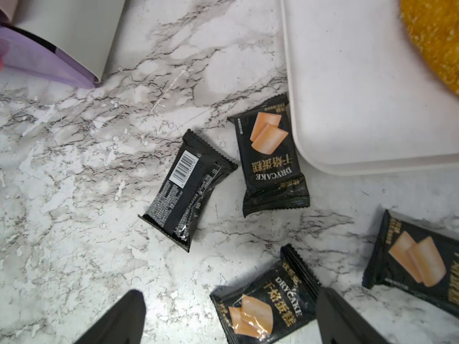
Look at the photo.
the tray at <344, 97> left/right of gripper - right
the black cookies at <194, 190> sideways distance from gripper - 3.1cm left
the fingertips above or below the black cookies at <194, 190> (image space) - below
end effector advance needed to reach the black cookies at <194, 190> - 9.2cm
